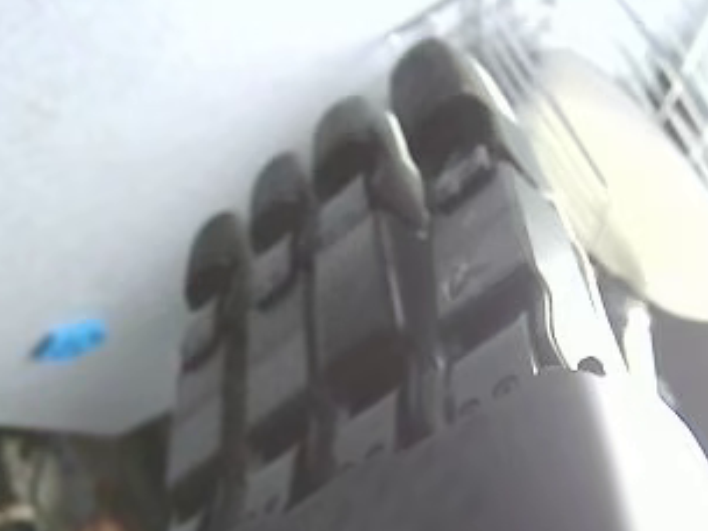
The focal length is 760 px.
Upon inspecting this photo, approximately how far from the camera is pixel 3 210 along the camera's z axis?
0.337 meters

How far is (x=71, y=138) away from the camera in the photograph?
31.9 cm

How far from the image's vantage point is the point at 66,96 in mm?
293

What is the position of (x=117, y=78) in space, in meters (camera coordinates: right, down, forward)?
(-0.091, -0.072, 0.301)

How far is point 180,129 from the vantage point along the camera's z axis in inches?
14.10

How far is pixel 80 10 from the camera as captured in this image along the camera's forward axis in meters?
0.259

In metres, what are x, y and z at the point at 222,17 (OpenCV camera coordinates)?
(-0.051, -0.092, 0.304)

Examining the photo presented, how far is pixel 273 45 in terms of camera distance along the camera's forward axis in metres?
0.340

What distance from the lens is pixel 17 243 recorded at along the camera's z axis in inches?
14.51

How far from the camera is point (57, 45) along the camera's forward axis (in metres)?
0.267

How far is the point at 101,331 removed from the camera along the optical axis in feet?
1.791
